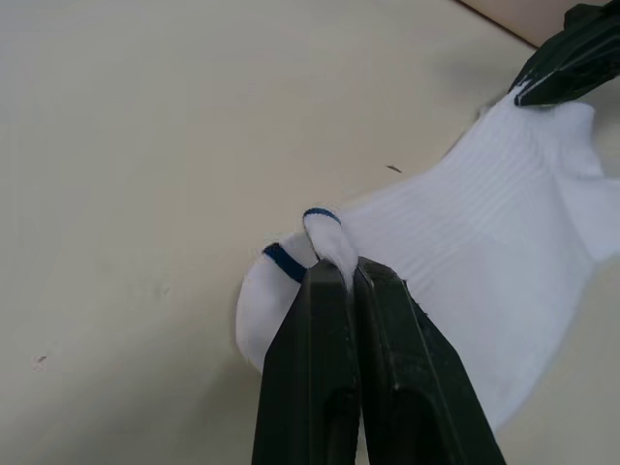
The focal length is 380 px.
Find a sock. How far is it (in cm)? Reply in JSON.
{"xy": [496, 236], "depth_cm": 14.9}
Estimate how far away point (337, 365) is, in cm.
6.0
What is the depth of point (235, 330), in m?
0.110
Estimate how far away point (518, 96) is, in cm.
18.8
